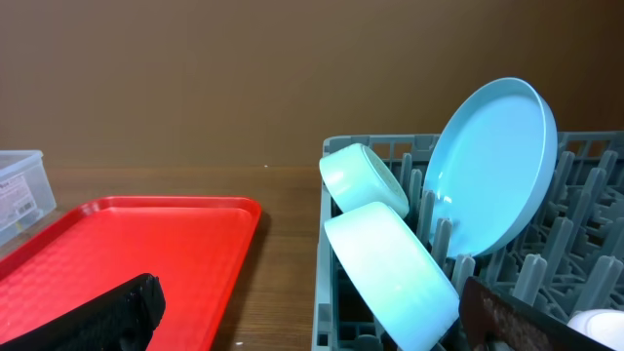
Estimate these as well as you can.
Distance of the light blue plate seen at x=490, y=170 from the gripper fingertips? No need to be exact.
roughly 0.31 m

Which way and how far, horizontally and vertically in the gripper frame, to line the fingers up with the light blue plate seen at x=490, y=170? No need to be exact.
right 0.19 m; down 0.06 m

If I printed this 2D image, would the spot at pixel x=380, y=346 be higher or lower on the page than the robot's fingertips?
lower

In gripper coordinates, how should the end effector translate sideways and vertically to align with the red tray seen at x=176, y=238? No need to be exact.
left 0.18 m; down 0.19 m

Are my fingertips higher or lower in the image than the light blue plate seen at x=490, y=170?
lower

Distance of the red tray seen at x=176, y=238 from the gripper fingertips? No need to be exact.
roughly 0.38 m

